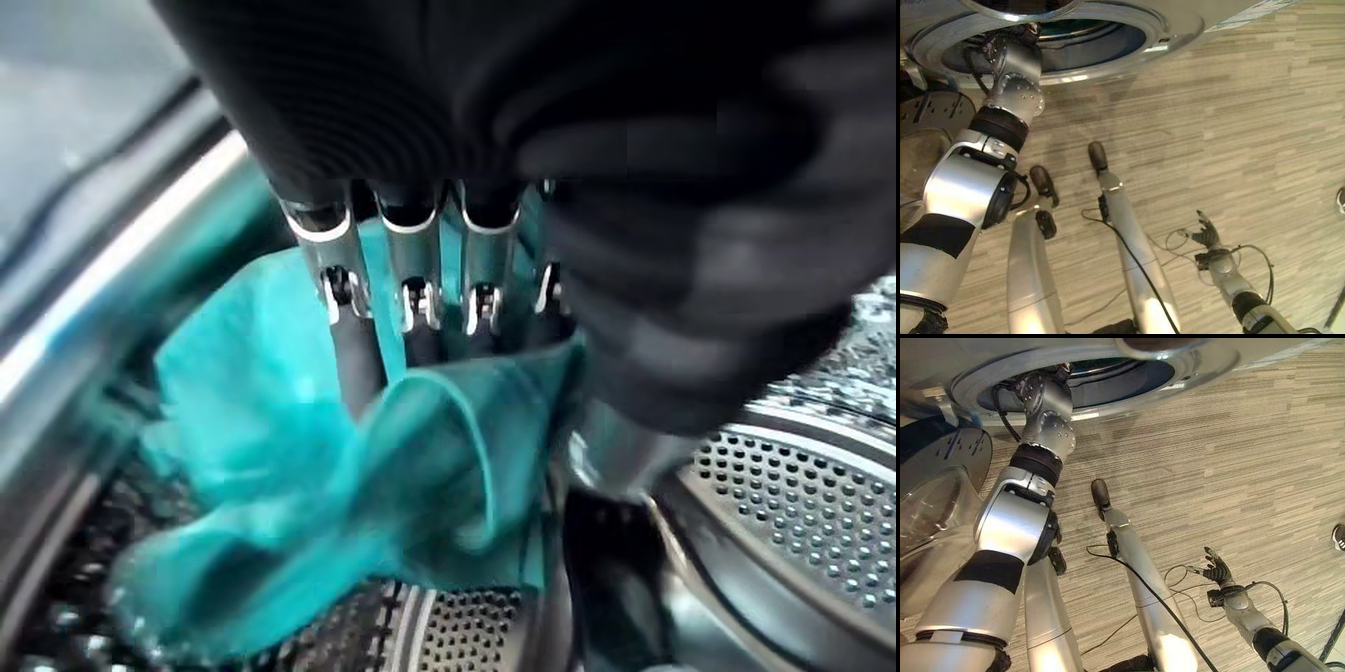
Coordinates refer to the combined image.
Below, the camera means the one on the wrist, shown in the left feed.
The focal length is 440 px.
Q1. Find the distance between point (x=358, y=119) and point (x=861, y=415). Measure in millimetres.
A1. 489 mm.

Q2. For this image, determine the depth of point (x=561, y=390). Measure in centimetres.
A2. 10.2 cm.

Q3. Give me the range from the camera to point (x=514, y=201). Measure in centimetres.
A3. 10.1 cm.

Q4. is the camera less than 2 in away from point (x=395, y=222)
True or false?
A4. False.

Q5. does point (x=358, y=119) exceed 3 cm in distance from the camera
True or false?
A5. True.

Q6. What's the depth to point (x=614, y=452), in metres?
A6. 0.075 m.

